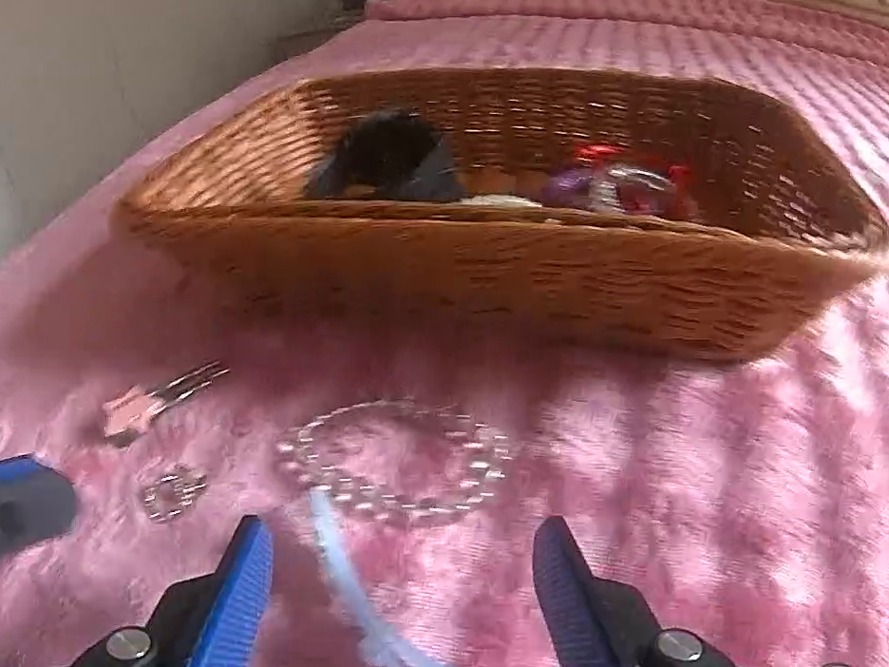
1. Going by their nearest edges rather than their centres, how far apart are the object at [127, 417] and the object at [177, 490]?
Approx. 2.1 cm.
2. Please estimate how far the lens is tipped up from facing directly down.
Approx. 51 degrees.
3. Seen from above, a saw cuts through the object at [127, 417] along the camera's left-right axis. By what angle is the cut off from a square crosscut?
Approx. 35 degrees.
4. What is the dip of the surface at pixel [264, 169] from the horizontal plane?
Approx. 74 degrees.
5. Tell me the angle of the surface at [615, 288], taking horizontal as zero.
Approx. 66 degrees.
